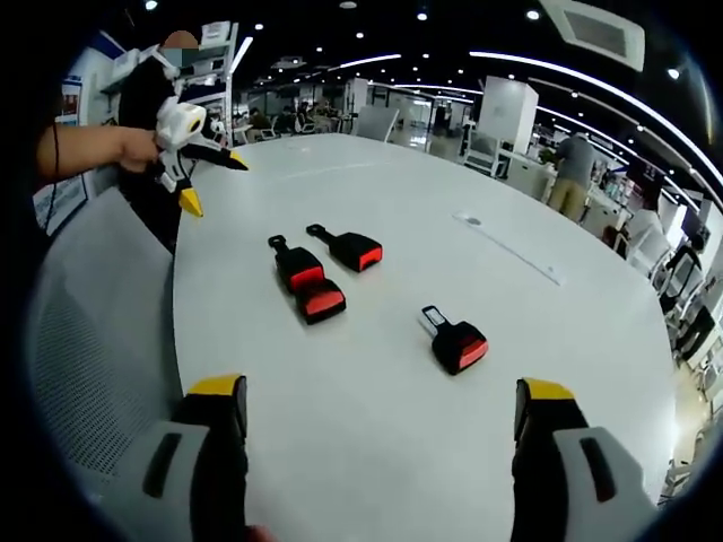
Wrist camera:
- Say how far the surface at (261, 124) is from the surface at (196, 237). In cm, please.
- Approximately 521.0 centimetres
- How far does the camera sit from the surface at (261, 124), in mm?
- Approximately 3997 millimetres
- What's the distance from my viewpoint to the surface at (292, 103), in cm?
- Approximately 502.1 centimetres
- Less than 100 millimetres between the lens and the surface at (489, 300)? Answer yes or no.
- No
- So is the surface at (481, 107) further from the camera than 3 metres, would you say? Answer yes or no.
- Yes
